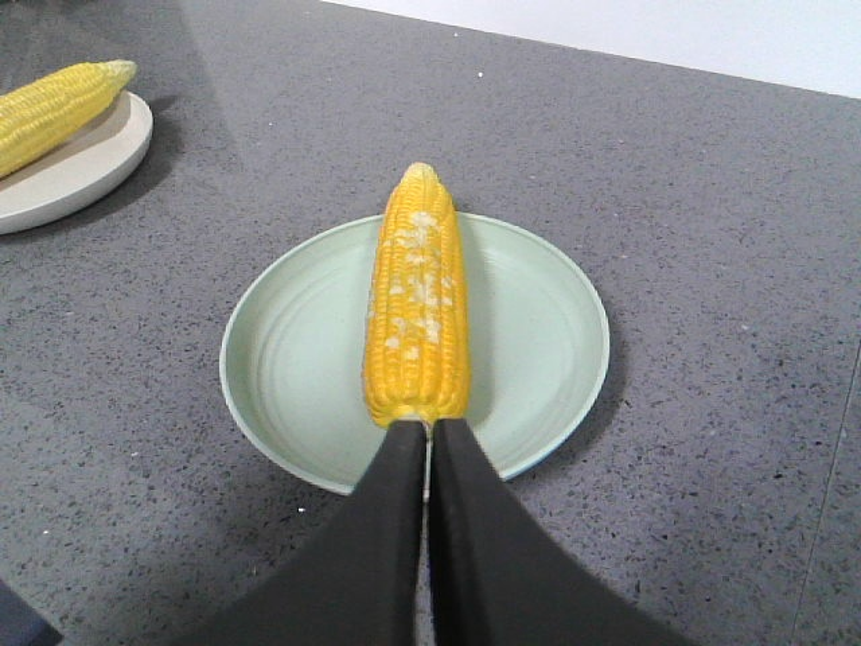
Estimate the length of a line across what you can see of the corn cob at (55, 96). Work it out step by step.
Physical span: about 4.5 cm
Edges: (46, 76), (73, 131)
Span in the image = sqrt((73 - 46)^2 + (131 - 76)^2) = 61 px
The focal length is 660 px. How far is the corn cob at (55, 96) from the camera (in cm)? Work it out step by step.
Distance = focal length * physical span / span in the image = 660 * 4.5 / 61 = 48.7 cm
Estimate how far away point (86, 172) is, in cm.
47.4
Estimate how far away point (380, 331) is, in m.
0.301
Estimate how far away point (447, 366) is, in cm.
29.3
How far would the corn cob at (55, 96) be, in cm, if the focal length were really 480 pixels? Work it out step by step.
Distance = focal length * physical span / span in the image = 480 * 4.5 / 61 = 35.4 cm
